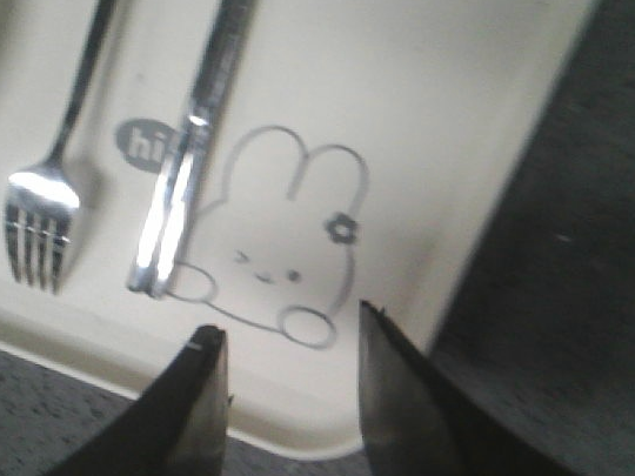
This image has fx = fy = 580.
Which sideways direction is away from the fork at pixel (42, 205) for the gripper, left or right?
Right
Does a forward translation of 0.04 m carry the gripper's fingertips past the point level with the fork at pixel (42, 205)?
No
